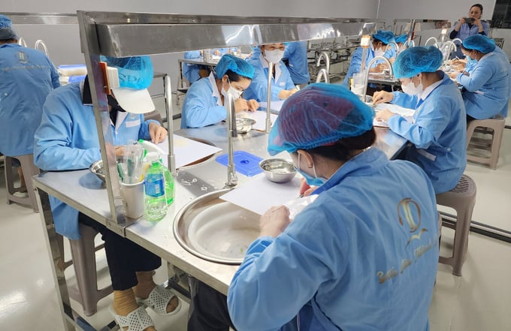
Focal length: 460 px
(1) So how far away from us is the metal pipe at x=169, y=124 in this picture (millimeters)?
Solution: 1529 millimeters
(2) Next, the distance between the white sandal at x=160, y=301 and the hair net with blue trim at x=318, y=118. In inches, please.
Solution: 49.6 inches
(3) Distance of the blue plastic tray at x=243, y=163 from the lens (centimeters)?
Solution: 189.2 centimeters
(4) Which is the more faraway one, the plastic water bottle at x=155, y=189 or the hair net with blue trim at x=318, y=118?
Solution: the plastic water bottle
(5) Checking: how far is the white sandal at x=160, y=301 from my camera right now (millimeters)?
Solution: 2006 millimeters
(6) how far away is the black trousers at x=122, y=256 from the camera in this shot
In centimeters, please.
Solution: 179.9 centimeters
